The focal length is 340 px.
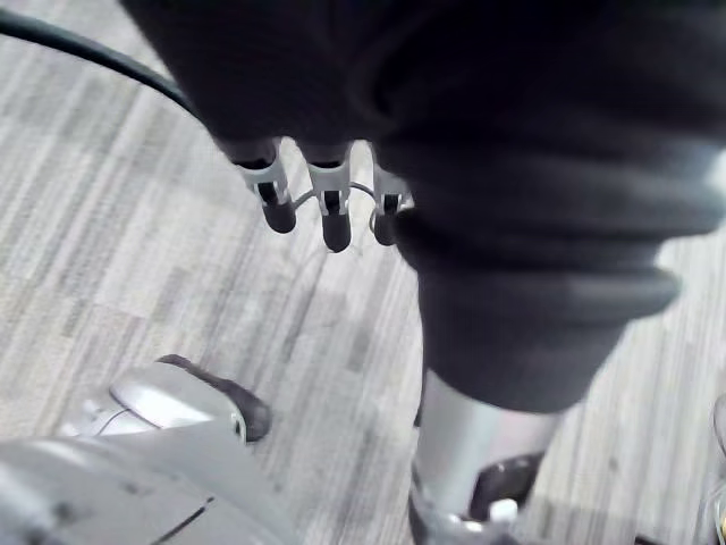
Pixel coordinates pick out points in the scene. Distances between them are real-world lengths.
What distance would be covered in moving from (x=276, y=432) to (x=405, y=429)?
0.745ft

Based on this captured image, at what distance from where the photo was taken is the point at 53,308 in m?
0.463

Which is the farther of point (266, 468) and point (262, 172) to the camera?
point (266, 468)

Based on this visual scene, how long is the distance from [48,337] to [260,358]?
274 mm

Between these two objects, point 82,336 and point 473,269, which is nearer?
point 473,269

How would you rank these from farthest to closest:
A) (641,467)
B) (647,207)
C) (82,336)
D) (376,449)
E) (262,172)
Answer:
(641,467), (376,449), (82,336), (262,172), (647,207)

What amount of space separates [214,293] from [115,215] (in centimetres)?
17.2

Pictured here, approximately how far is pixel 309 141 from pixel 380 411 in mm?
576

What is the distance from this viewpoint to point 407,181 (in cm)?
7.2

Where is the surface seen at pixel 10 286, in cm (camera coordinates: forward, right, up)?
(44.8, -47.6, -0.4)

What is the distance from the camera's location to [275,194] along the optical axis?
0.172 meters

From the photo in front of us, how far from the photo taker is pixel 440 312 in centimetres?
7.8

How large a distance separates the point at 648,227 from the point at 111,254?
595mm

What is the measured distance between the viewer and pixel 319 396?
570 mm

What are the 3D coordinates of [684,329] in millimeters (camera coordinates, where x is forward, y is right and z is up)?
(935, 852, -127)

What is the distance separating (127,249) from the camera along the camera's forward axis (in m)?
0.492

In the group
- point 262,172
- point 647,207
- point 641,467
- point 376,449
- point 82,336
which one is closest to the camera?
point 647,207

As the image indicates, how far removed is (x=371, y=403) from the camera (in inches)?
23.61

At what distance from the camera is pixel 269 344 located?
0.546m

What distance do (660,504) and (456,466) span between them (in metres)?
1.190

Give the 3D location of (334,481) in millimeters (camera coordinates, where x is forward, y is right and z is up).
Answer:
(576, -64, -332)

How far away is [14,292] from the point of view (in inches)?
17.70

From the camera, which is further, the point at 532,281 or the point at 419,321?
the point at 419,321
